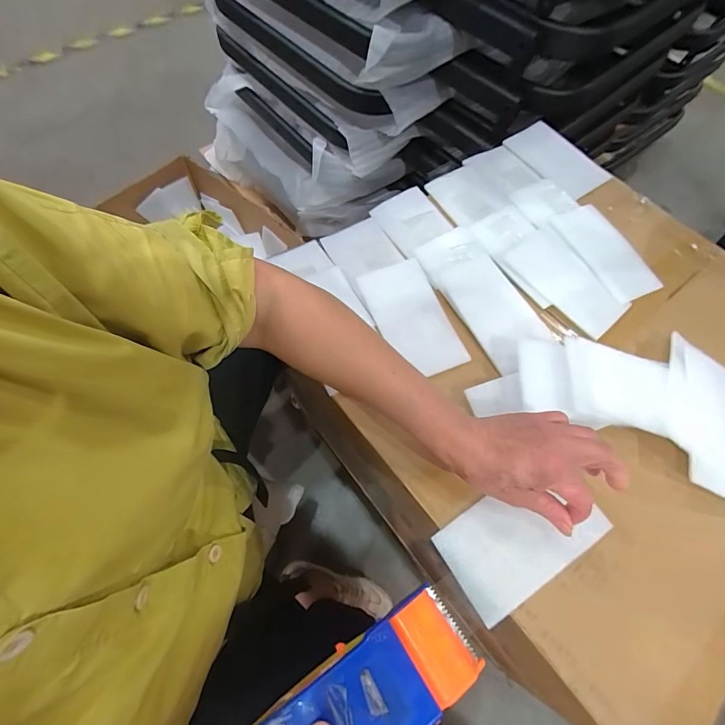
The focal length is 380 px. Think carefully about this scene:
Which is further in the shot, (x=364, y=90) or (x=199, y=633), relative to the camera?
(x=364, y=90)

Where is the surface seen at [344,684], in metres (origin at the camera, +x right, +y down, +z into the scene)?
(-0.011, 0.193, 0.227)

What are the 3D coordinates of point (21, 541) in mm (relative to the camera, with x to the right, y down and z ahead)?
(-142, 74, 158)

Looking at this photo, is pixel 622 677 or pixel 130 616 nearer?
pixel 130 616

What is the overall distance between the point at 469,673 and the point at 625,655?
0.525 ft

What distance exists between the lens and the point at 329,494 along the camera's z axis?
2.833 ft

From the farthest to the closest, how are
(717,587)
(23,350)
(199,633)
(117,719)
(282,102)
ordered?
1. (282,102)
2. (717,587)
3. (199,633)
4. (117,719)
5. (23,350)

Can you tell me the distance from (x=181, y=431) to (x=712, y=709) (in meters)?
0.442

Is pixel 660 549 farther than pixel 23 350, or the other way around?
pixel 660 549

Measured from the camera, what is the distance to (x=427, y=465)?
362mm

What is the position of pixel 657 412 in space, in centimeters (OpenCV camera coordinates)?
(27.9, 4.8, 36.1)

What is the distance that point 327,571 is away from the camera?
74.3 cm

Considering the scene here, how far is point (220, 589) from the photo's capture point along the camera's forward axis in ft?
0.961

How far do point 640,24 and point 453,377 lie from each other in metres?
0.651

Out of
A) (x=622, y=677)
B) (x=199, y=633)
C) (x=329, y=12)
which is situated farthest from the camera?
(x=329, y=12)

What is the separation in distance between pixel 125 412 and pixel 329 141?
2.441ft

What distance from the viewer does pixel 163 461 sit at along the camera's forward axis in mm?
224

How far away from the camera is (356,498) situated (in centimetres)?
86.3

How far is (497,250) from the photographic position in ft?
1.551

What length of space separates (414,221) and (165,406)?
38.4 centimetres

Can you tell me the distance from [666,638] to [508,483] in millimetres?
198

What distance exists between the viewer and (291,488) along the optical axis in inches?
24.28

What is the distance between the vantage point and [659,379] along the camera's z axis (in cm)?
37.3
